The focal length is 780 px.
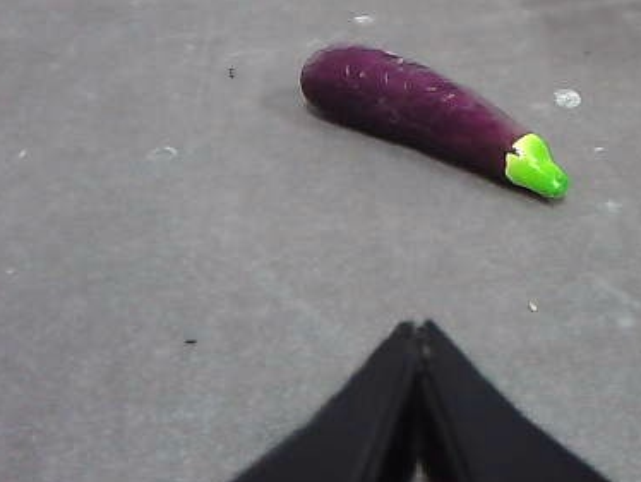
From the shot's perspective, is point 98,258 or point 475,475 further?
point 98,258

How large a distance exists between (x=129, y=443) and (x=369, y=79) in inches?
8.50

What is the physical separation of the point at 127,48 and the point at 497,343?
0.36m

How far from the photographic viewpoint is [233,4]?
1.946ft

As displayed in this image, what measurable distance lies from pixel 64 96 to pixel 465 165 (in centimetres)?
25.0

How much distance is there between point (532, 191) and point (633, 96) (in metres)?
0.12

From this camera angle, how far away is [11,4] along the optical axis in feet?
2.04

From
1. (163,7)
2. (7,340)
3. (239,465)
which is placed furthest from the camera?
(163,7)

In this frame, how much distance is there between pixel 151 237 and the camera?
361mm

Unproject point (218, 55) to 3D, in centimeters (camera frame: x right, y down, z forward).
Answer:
(-6.7, -12.3, 52.0)

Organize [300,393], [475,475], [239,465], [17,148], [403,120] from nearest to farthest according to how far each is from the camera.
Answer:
[475,475], [239,465], [300,393], [403,120], [17,148]

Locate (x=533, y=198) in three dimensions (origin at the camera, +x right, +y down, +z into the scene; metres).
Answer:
(0.100, -0.020, 0.358)

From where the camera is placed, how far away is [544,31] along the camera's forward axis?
1.690 feet

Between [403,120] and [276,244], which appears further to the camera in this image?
[403,120]

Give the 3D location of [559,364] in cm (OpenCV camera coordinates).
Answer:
(8.6, 4.5, 27.5)

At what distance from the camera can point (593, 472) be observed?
8.2 cm

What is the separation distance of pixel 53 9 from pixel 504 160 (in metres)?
0.40

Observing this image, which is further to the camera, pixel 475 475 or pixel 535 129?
pixel 535 129

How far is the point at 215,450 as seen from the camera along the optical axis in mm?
263

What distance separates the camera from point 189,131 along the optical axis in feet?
1.44

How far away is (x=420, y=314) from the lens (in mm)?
303

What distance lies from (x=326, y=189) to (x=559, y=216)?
0.11 metres

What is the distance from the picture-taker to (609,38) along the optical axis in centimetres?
49.7
